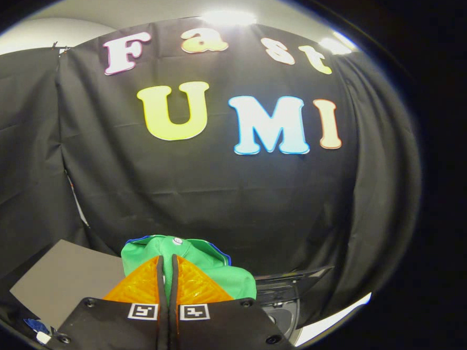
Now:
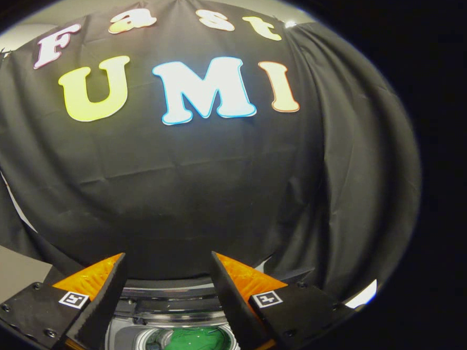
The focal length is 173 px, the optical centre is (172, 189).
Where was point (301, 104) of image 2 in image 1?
[342, 141]
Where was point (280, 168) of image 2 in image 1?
[319, 196]
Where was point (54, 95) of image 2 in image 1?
[132, 108]
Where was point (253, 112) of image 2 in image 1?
[306, 151]
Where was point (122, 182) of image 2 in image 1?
[192, 197]
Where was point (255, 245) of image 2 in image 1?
[284, 259]
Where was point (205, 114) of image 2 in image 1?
[269, 149]
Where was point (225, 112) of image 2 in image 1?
[285, 149]
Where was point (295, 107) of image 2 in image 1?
[338, 144]
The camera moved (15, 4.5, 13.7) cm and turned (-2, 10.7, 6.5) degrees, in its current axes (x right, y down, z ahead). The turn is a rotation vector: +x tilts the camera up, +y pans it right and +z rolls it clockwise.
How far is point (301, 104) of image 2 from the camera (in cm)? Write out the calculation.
In image 1: (342, 141)
Lens distortion: too large to triangulate
Estimated depth ~ 53.3 cm
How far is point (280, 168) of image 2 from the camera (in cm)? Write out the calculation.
In image 1: (319, 196)
Lens distortion: too large to triangulate
Estimated depth ~ 68.0 cm
